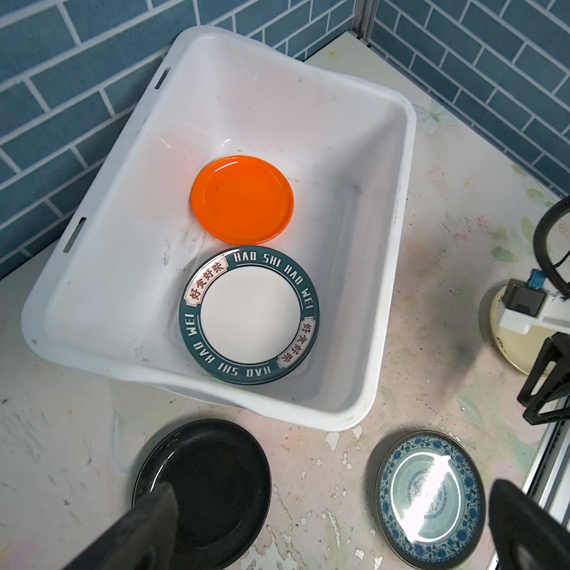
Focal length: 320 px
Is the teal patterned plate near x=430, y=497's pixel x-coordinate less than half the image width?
no
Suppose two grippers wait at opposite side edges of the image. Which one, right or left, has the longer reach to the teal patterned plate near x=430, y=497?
left
